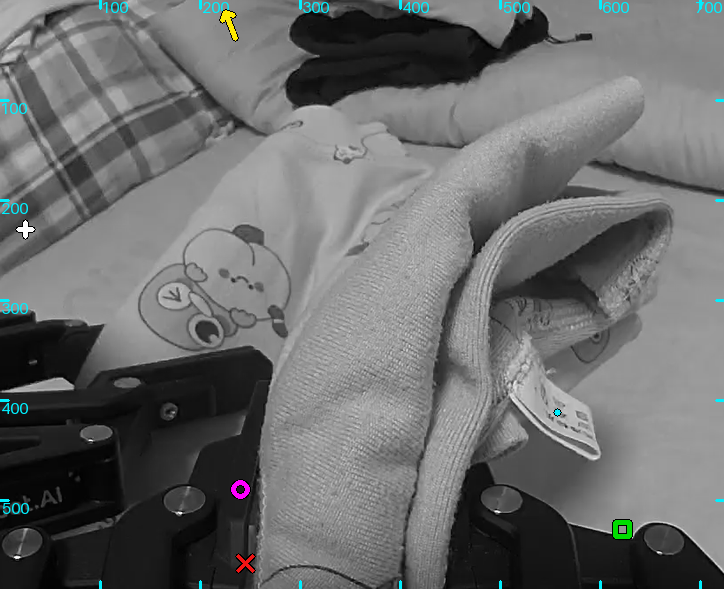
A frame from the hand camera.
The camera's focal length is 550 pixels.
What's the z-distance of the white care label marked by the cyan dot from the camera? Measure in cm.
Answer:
11.2
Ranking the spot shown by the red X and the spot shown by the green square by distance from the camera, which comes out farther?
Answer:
spot shown by the green square
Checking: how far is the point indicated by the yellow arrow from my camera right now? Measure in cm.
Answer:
74.5
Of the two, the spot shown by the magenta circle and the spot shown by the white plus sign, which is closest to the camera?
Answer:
spot shown by the magenta circle
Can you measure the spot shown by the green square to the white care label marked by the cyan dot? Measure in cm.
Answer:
15.6
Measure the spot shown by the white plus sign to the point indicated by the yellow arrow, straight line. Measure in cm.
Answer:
44.6
